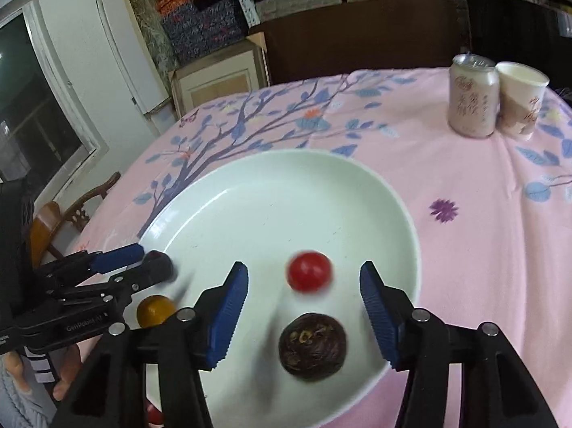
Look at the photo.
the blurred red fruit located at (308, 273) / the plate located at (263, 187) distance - 0.128 m
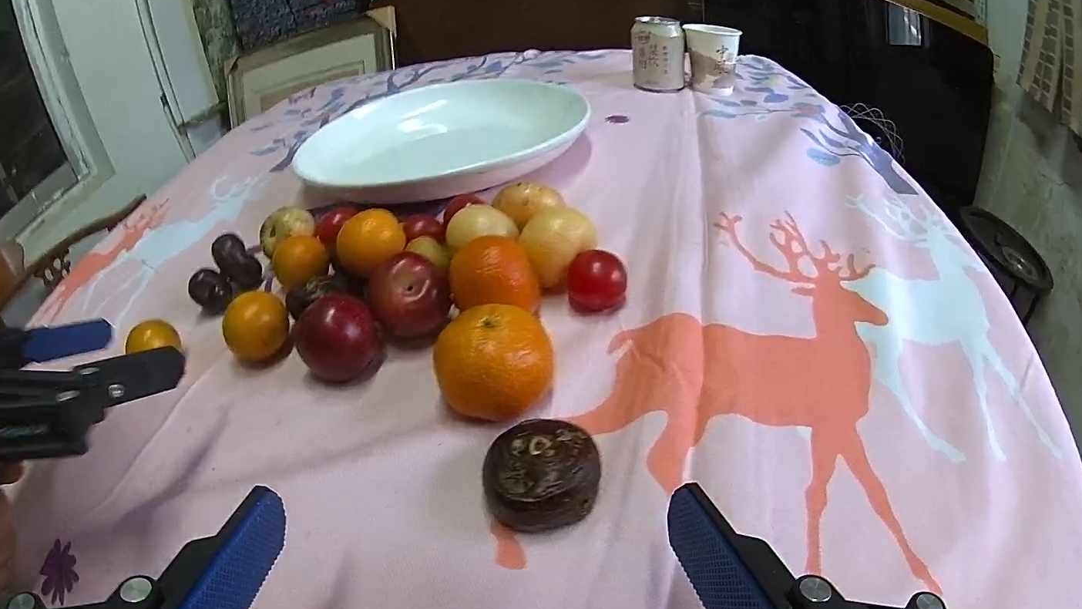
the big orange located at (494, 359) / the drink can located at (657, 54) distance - 0.485 m
